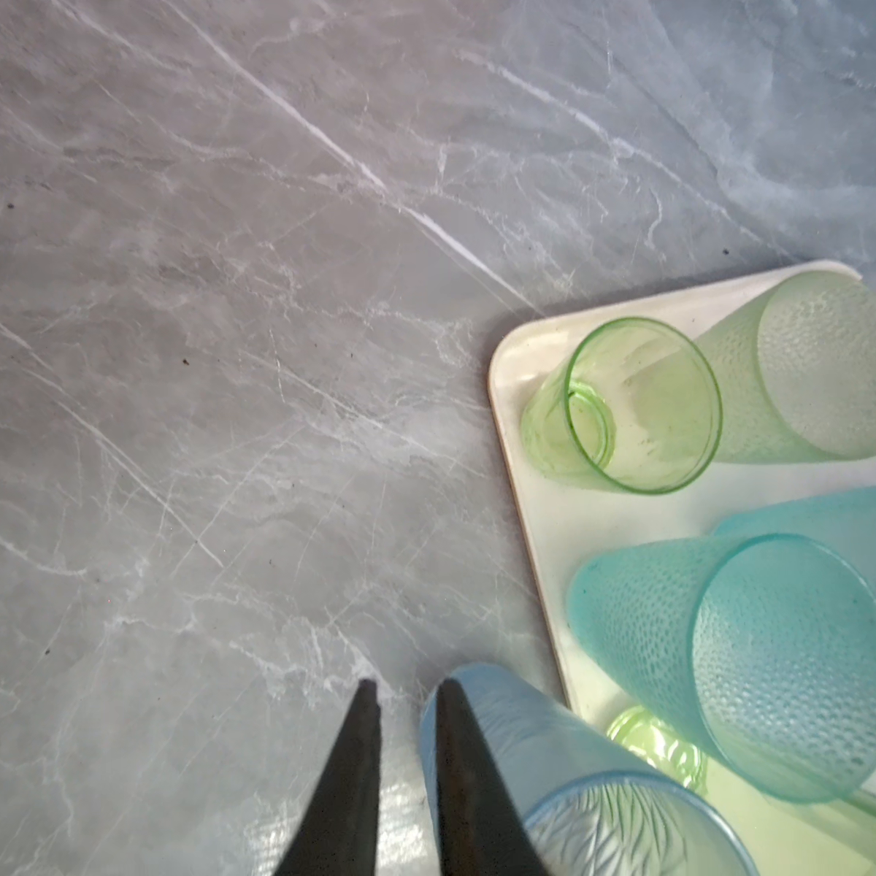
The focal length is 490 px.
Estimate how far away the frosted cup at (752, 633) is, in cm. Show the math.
Physical span ~ 7.6 cm
Opposite edges: (682, 730), (818, 545)
Apparent span = sqrt((818 - 682)**2 + (730 - 545)**2) = 230 px
Depth = focal length * physical span / apparent span = 490 * 7.6 / 230 = 16.2 cm
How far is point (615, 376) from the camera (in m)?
0.266
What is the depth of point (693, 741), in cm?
16.7
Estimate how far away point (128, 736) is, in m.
0.239
